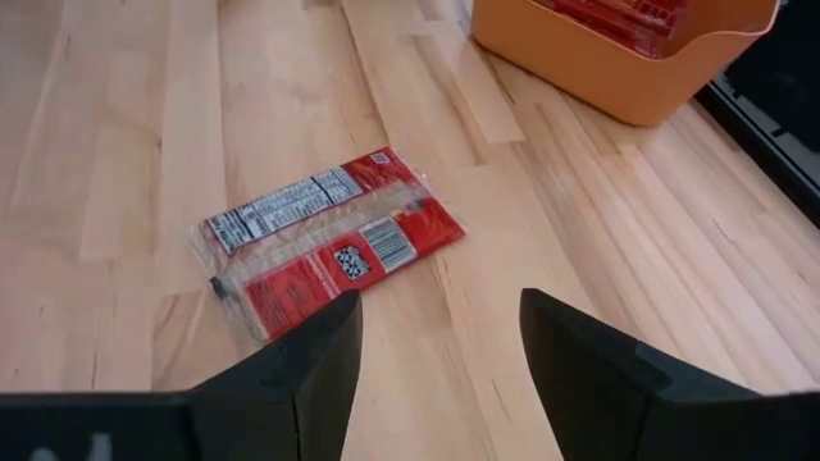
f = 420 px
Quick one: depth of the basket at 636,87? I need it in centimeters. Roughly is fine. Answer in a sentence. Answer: The basket at 636,87 lies at roughly 40 cm from the camera.
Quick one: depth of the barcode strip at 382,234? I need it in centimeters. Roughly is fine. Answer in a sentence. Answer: The barcode strip at 382,234 lies at roughly 30 cm from the camera.
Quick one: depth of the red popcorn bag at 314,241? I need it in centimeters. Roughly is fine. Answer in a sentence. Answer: The red popcorn bag at 314,241 lies at roughly 29 cm from the camera.
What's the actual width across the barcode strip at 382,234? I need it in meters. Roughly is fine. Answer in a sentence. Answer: Edge to edge, the barcode strip at 382,234 spans 0.03 m.
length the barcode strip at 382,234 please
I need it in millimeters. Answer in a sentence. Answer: The longest measurement of the barcode strip at 382,234 is around 38 mm.
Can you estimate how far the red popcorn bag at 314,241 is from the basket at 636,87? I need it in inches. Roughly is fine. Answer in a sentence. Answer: In the real scene, the basket at 636,87 and the red popcorn bag at 314,241 are separated by 13 in, point to point.
